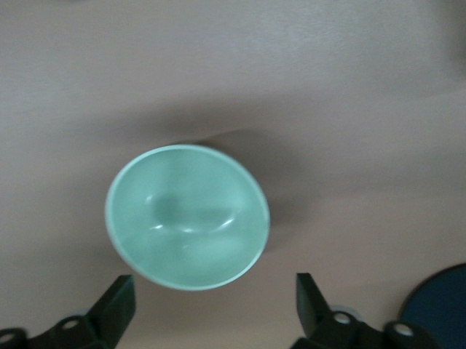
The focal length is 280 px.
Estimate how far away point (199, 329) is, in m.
0.339
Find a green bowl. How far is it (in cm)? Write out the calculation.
Location: (188, 217)
Endpoints: (187, 145), (187, 289)
Apparent size = 289 − 145 = 144 px
Real size ≈ 13.6 cm
Depth = focal length × real size ÷ apparent size = 280 × 13.6 ÷ 144 = 26.4 cm
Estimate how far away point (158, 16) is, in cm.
22.5
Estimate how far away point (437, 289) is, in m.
0.287
